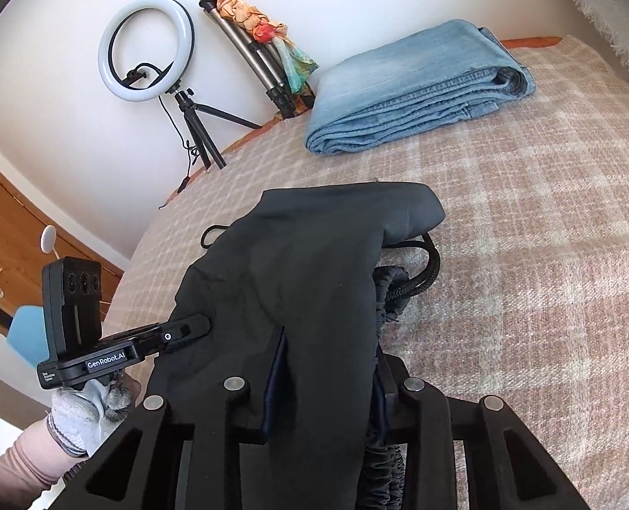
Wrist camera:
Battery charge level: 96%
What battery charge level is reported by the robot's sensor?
The reported battery charge level is 96%.

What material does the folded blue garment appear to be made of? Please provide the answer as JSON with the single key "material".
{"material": "denim"}

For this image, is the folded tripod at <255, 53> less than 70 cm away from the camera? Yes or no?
Yes

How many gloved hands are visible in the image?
There is one gloved hand visible.

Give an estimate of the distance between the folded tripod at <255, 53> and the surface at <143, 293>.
46.7 cm

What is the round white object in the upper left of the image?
A ring light

